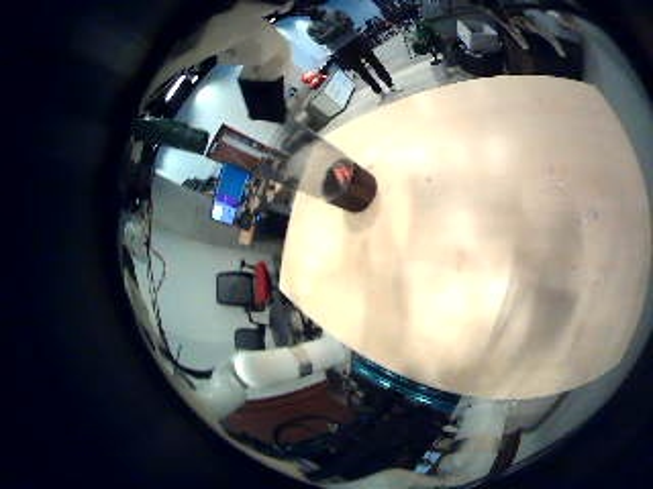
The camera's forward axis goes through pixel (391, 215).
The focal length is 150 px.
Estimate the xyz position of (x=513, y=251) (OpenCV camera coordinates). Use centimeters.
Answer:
(19.3, 5.8, 19.9)

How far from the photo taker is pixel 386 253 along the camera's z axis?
32.1 cm

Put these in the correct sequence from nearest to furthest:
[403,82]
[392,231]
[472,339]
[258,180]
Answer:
[472,339], [392,231], [258,180], [403,82]

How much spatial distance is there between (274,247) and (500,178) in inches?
110.70

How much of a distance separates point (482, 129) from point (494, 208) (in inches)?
7.17

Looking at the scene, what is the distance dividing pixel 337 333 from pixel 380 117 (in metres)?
0.68

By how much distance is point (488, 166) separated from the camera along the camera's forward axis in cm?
25.3

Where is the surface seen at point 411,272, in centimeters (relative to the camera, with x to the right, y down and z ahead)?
(3.7, 10.9, 28.1)

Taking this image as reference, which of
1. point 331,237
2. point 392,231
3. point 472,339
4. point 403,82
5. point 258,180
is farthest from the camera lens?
point 403,82

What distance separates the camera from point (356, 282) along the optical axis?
1.126ft

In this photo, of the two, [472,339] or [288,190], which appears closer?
[472,339]

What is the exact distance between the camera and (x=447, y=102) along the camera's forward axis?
1.115ft

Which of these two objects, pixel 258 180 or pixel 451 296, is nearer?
pixel 451 296

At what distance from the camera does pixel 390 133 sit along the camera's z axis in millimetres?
417

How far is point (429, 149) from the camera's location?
13.09 inches

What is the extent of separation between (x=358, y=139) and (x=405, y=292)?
49.3 cm

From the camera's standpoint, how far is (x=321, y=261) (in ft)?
1.41

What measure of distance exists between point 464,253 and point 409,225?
0.12 m

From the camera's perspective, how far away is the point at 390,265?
30.8cm

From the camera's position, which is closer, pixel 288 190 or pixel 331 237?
pixel 331 237

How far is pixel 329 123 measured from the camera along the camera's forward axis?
97.51 inches

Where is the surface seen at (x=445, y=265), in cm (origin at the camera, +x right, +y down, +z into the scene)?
(9.4, 8.8, 25.1)

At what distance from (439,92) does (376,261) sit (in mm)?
501
